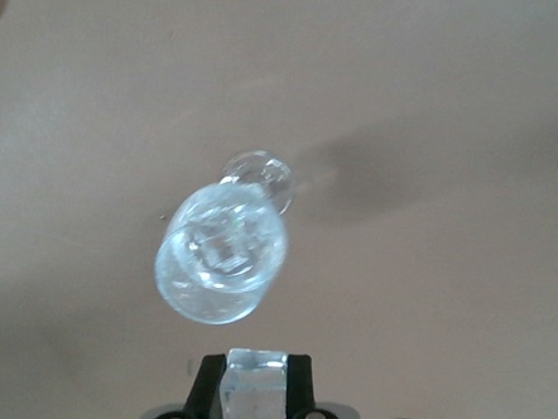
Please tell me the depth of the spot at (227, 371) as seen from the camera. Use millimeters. 153
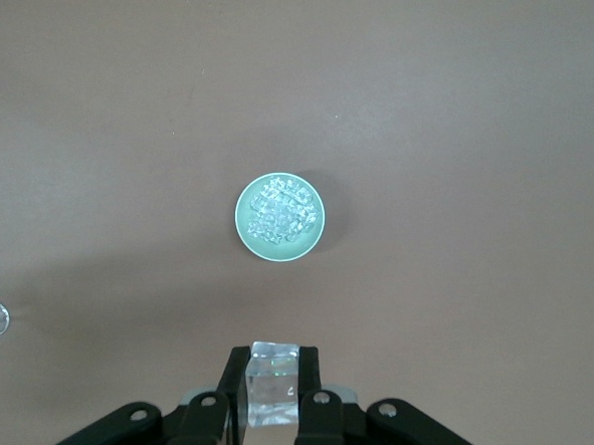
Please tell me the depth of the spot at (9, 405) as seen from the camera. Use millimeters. 709
